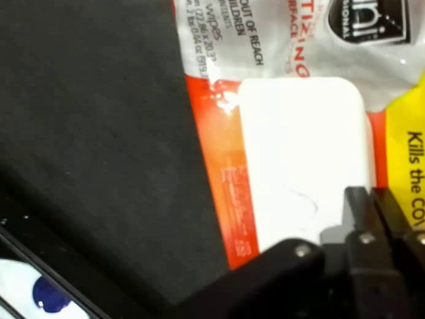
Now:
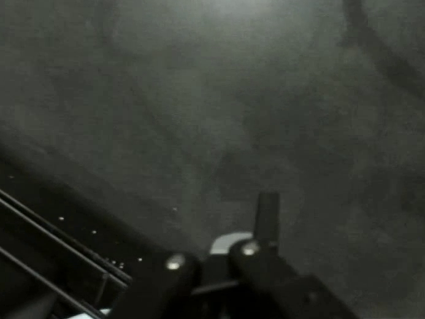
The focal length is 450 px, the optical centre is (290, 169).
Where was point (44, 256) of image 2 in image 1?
out of view
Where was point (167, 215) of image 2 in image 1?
[62, 179]
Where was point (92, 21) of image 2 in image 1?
out of view
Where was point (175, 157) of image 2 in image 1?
[68, 125]
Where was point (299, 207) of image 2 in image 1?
[174, 188]
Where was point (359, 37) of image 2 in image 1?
hidden
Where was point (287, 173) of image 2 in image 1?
[164, 156]
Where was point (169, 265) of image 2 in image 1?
on the gripper
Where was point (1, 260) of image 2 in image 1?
out of view
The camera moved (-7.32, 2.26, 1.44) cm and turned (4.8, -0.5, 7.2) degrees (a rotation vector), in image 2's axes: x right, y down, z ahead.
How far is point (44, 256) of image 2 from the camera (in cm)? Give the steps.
Same point in image 1: out of view, so can't triangulate
Depth by eye ~ 26.7 cm
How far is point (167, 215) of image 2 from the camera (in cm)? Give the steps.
Same point in image 1: (62, 179)
Lens distortion: small
Without the rotation = (62, 179) rotated by (-4.8, 0.5, -7.2) degrees = (71, 245)
Disparity in x = 71 - 167 = -96 px
Pixels from centre = 71 - 290 = -219 px
Depth = (focal length * move right - pixels from centre * move ahead) / disparity = (450 * (-7.32) - (-219) * 1.44) / (-96) = (-3294 - (-315.36)) / (-96) = -2978.64 / (-96) = 31.0 cm
